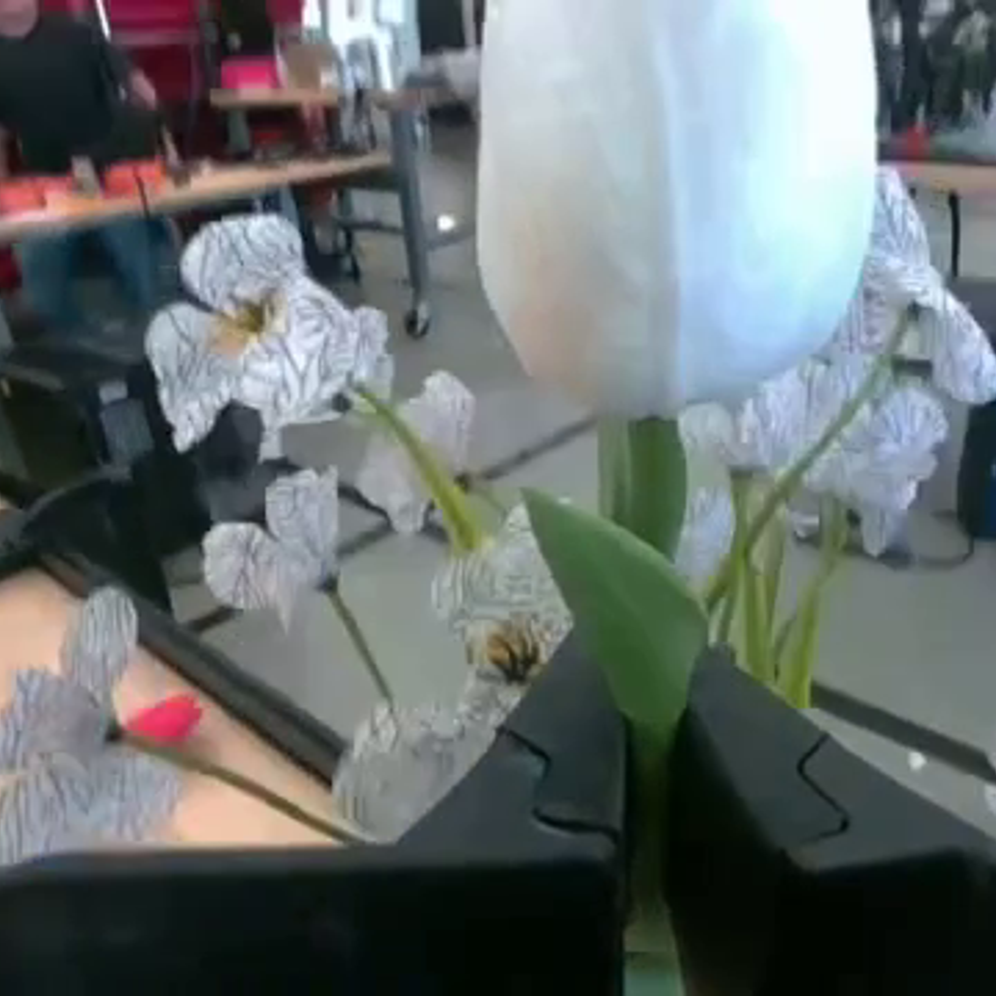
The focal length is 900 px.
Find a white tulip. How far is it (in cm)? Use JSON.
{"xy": [679, 181], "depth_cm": 8.0}
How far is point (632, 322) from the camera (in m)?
0.09
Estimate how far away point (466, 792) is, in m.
0.07
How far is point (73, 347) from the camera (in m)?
2.29
